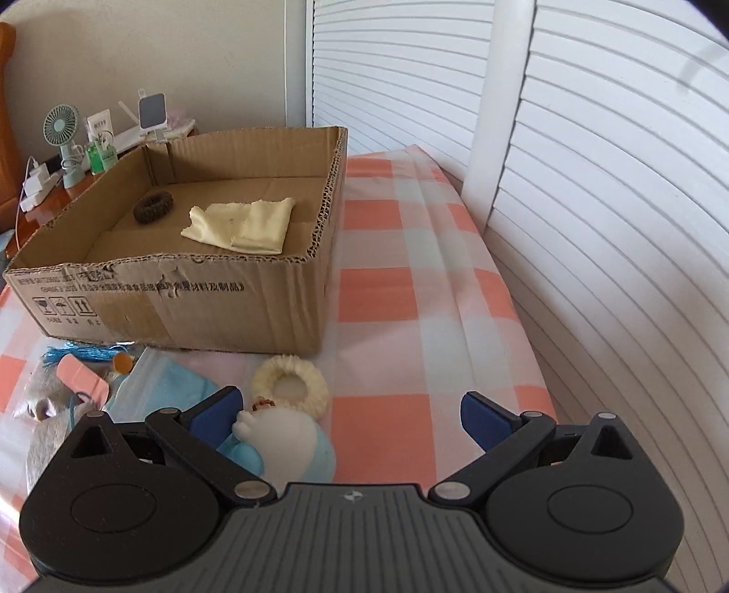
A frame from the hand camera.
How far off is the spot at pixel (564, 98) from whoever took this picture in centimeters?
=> That's 20.0 cm.
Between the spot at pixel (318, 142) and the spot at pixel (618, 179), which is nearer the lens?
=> I'd say the spot at pixel (618, 179).
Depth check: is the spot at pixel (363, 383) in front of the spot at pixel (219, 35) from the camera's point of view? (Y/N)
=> Y
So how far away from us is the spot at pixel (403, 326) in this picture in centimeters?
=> Looks like 22.5 cm.
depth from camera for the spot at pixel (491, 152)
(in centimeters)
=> 30.1 cm.
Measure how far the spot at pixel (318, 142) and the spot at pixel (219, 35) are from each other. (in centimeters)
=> roughly 71.5 cm
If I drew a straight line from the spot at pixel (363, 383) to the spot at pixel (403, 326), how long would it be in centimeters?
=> Roughly 5.1 cm in a straight line.
